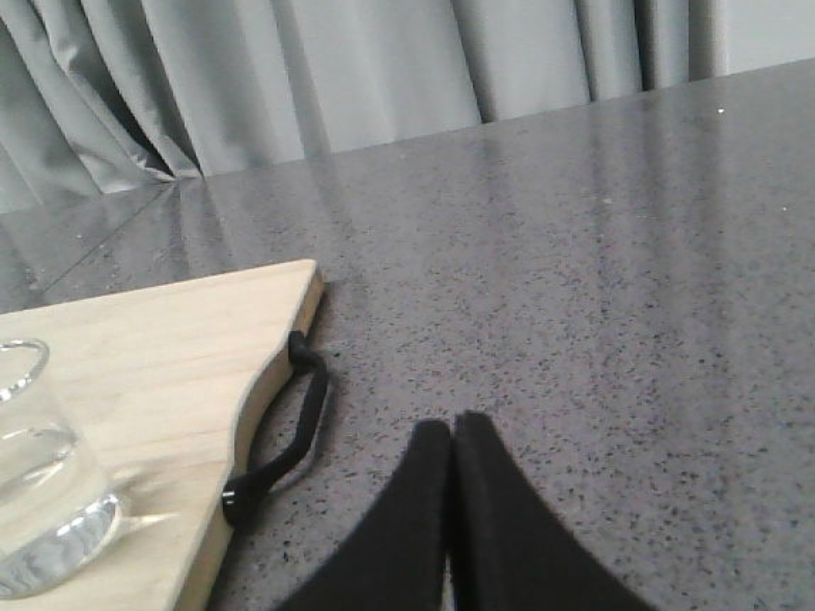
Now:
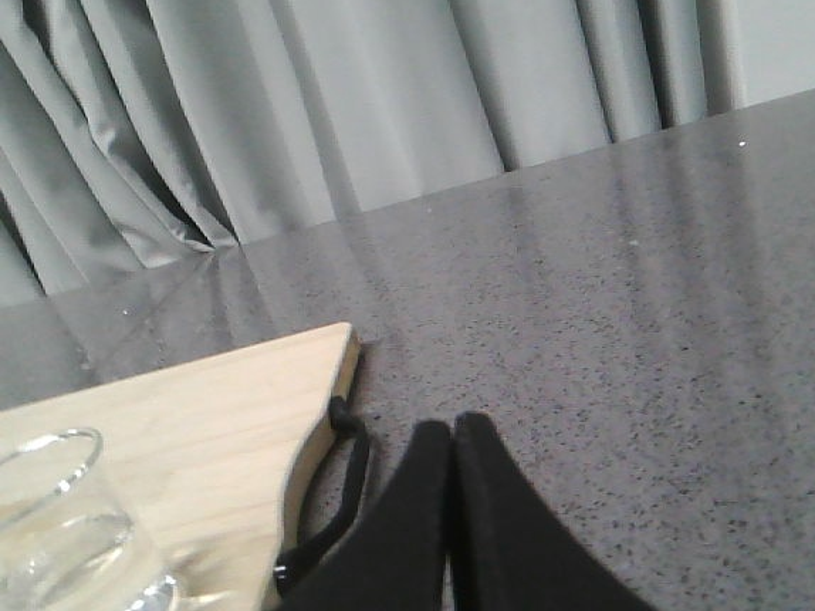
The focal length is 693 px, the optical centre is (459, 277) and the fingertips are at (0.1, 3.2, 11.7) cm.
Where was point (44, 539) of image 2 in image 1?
out of view
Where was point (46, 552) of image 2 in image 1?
out of view
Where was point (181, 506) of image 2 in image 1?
[127, 428]
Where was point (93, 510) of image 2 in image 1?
[35, 425]
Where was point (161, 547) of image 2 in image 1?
[105, 467]
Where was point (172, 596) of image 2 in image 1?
[114, 514]
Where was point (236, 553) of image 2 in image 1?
[183, 477]
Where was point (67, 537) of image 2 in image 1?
[6, 449]
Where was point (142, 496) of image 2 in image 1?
[87, 416]
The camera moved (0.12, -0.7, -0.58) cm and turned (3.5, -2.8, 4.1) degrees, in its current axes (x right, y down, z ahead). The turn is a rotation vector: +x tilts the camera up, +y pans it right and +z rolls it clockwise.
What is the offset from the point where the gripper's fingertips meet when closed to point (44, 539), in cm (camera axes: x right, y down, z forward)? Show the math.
In image 1: out of view, so can't triangulate
Depth by eye ≈ 20.0 cm
Right of the camera = (x - centre x) · depth / focal length = (44 - 459) · 20.0 / 693 = -12.0 cm
Down from the camera = (y - centre y) · depth / focal length = (539 - 277) · 20.0 / 693 = 7.6 cm
Offset = (right, down, depth) - fingertips = (-12.0, 7.6, 20.0) - (0.1, 3.2, 11.7) = (-12.1, 4.4, 8.3) cm
Is that point where the fingertips would close? no
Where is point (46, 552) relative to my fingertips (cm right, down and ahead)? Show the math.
In image 1: out of view, so can't triangulate
Depth by eye ≈ 20.3 cm
Right of the camera = (x - centre x) · depth / focal length = (46 - 459) · 20.3 / 693 = -12.1 cm
Down from the camera = (y - centre y) · depth / focal length = (552 - 277) · 20.3 / 693 = 8.1 cm
Offset = (right, down, depth) - fingertips = (-12.1, 8.1, 20.3) - (0.1, 3.2, 11.7) = (-12.2, 4.9, 8.6) cm
Is that point where the fingertips would close? no
